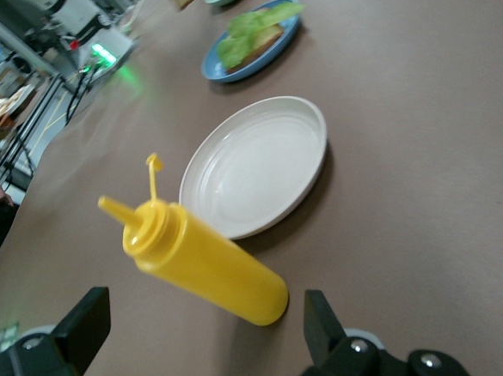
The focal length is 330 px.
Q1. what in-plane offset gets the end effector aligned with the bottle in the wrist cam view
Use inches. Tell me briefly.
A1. Translate 0.9 inches left and 0.7 inches up.

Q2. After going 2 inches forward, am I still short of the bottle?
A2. no

